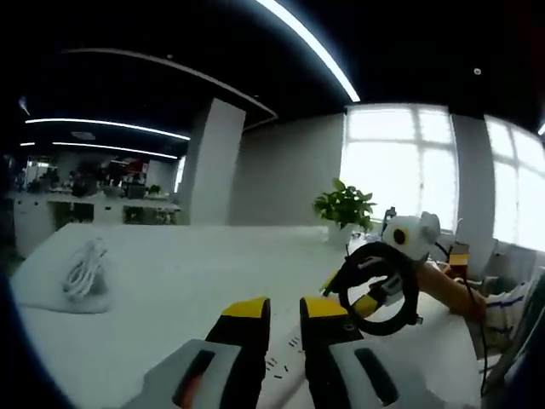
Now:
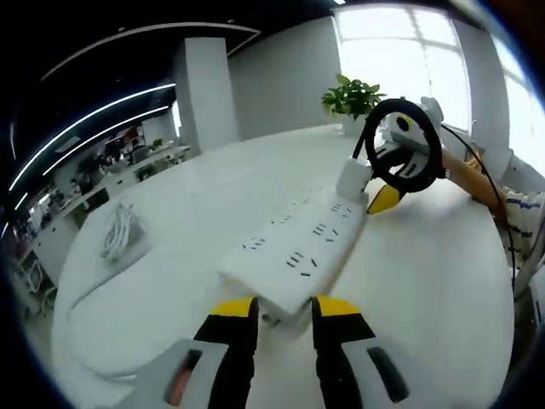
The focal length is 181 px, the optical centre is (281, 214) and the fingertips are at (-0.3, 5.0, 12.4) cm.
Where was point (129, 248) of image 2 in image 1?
[90, 298]
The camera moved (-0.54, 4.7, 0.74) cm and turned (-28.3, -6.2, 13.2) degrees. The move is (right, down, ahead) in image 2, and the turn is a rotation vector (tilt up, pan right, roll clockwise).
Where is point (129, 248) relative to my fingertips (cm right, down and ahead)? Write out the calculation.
Same point in image 1: (90, 298)
Lens distortion: too large to triangulate
Estimated depth ≈ 21.2 cm
Right of the camera ≈ -24.5 cm
Down from the camera ≈ 5.4 cm
Offset = (right, down, depth) - fingertips = (-24.5, 5.4, 21.2) - (-0.3, 5.0, 12.4) = (-24.2, 0.4, 8.8) cm
Between the fingers? no
